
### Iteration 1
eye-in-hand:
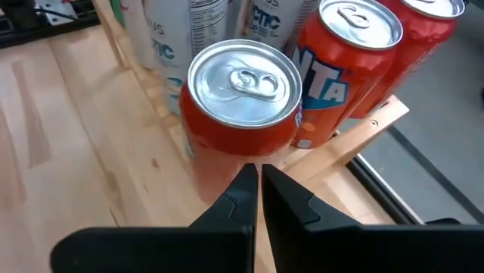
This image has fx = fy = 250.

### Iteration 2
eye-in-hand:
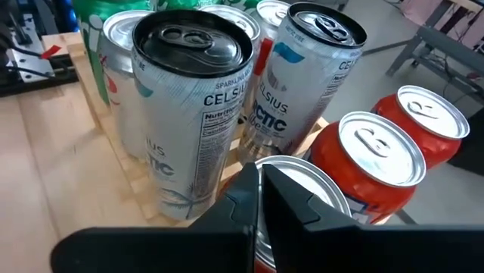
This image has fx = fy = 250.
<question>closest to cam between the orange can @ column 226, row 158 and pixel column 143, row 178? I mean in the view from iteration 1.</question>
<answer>orange can @ column 226, row 158</answer>
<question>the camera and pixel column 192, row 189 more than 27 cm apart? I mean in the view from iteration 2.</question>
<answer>no</answer>
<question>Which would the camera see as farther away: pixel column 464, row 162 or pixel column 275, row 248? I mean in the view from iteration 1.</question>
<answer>pixel column 464, row 162</answer>
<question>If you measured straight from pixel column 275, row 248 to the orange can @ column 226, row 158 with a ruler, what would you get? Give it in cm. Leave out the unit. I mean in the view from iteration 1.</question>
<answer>5.9</answer>
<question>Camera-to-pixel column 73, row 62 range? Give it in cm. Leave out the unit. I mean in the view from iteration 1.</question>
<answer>47.0</answer>
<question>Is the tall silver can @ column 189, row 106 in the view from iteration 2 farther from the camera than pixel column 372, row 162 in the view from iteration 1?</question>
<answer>no</answer>
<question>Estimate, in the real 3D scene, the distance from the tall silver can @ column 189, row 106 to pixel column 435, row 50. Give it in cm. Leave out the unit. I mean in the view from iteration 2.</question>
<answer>311.3</answer>
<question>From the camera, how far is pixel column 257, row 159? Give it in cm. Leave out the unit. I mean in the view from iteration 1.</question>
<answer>13.2</answer>
